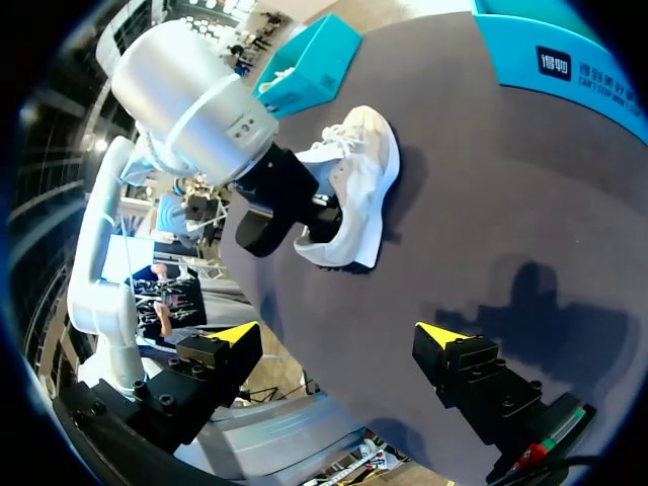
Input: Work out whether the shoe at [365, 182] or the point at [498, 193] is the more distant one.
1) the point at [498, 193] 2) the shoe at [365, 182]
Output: 2) the shoe at [365, 182]
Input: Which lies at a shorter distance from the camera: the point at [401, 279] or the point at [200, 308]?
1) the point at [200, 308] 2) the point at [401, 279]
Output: 2) the point at [401, 279]
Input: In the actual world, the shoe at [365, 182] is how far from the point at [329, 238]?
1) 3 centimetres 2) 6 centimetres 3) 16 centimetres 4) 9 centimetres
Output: 4) 9 centimetres
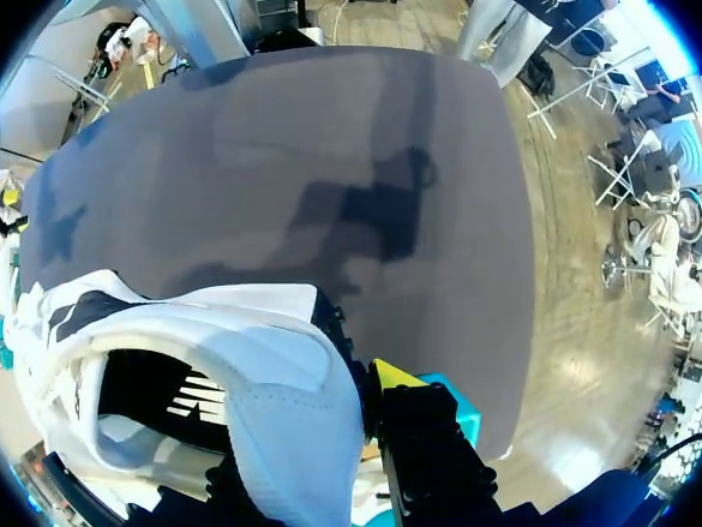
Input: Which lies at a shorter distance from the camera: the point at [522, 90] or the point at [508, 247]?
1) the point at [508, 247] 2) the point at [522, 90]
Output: 1) the point at [508, 247]
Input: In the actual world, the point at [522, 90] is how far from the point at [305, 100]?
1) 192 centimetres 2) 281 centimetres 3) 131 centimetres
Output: 1) 192 centimetres
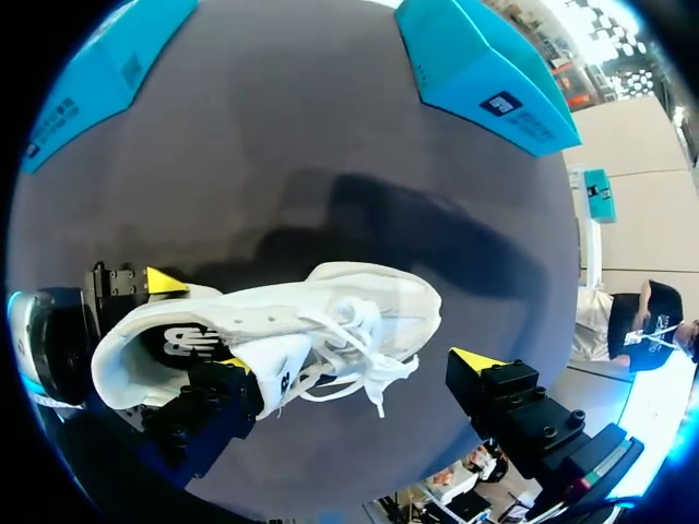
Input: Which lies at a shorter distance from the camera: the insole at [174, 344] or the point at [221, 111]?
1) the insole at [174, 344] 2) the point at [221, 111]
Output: 1) the insole at [174, 344]
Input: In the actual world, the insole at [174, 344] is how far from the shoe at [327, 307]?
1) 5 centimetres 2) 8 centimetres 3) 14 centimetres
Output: 3) 14 centimetres
